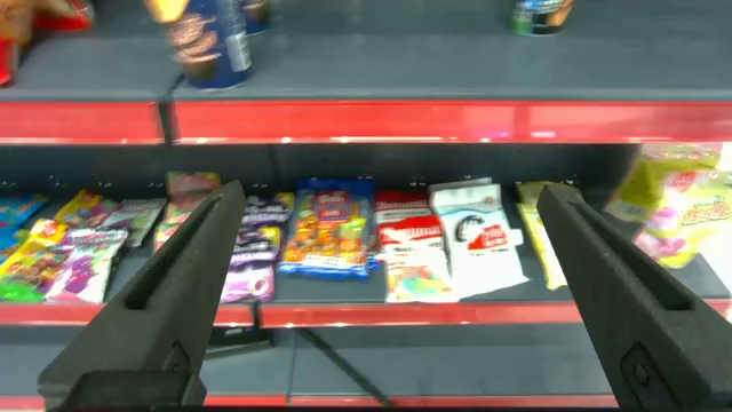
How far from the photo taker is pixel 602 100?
359mm

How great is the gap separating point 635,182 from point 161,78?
2.703 feet

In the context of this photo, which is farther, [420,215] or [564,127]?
[420,215]

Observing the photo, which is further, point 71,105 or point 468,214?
point 468,214

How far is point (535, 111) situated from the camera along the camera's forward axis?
360mm

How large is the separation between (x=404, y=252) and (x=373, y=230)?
84 millimetres

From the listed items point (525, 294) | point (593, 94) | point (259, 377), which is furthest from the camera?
point (259, 377)

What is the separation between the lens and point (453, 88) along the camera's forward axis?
36.6cm

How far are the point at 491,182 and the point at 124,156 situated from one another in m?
0.793

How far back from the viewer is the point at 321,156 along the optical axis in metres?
0.789

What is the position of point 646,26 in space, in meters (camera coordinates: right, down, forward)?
(0.364, -0.241, 0.477)

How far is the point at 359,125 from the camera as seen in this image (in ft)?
1.195

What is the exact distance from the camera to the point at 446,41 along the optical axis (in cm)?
44.4

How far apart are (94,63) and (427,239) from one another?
55.1 centimetres

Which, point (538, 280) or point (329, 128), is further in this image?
point (538, 280)

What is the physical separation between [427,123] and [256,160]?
0.526 m

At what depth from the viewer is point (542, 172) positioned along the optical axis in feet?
2.727

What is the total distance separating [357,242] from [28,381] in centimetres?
92.4

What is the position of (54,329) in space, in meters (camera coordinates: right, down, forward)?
(-0.835, 0.309, 1.021)

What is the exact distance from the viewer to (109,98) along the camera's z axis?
364 millimetres

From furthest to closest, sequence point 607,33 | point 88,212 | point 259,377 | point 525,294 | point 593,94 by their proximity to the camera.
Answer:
1. point 259,377
2. point 88,212
3. point 525,294
4. point 607,33
5. point 593,94

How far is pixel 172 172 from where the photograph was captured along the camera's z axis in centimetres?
83.2

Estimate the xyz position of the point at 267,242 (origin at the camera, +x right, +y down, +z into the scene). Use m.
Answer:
(-0.186, 0.054, 0.734)
